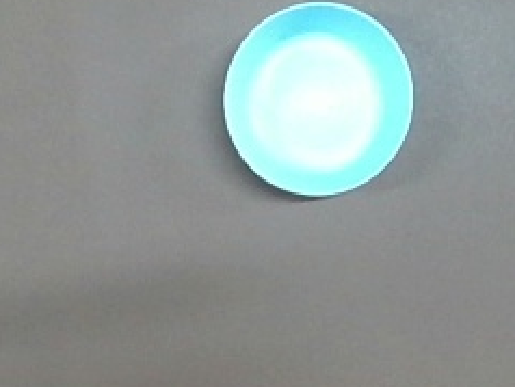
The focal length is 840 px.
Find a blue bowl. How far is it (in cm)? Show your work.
Location: (319, 81)
Edges: (318, 3), (318, 195)
Apparent span = 195 - 3 = 192 px
Actual span ≈ 12.5 cm
Distance = focal length × actual span / apparent span = 840 × 12.5 / 192 = 54.7 cm
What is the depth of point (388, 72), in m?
0.554
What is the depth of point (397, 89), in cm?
55.1
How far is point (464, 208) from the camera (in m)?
0.580
